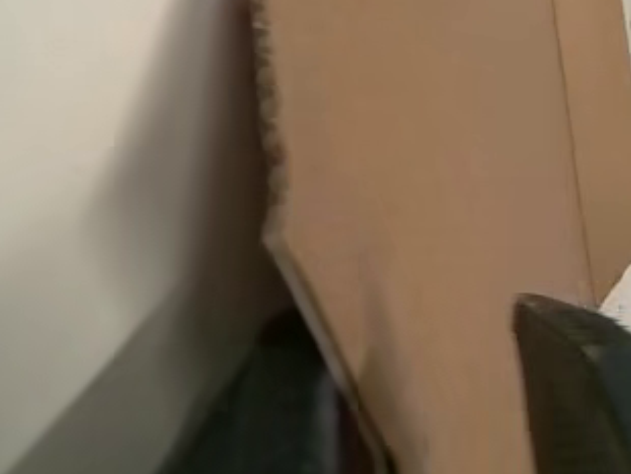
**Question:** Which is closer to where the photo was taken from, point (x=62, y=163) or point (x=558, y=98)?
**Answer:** point (x=62, y=163)

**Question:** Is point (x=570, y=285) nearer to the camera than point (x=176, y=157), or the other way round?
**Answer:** point (x=176, y=157)

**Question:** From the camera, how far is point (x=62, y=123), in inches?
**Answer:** 3.0

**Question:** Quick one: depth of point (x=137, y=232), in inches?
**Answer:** 3.3

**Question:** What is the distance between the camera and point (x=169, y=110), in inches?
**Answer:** 3.4

